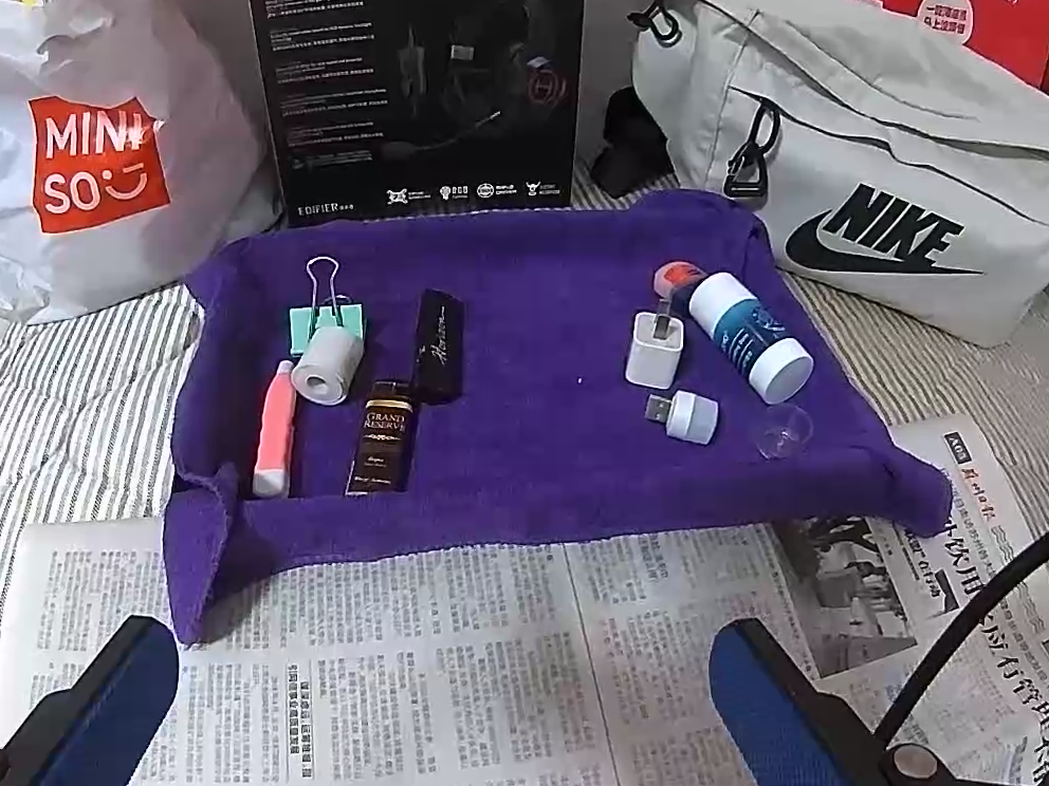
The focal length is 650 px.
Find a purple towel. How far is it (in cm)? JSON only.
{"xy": [546, 451], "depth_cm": 30.8}
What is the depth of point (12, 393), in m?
0.364
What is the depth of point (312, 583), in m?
0.274
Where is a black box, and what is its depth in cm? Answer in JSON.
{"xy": [416, 26], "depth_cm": 34.4}
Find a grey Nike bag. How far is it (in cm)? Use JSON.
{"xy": [927, 184], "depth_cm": 30.4}
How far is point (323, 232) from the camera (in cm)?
38.2
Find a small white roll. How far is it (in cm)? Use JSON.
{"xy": [323, 379], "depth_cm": 32.0}
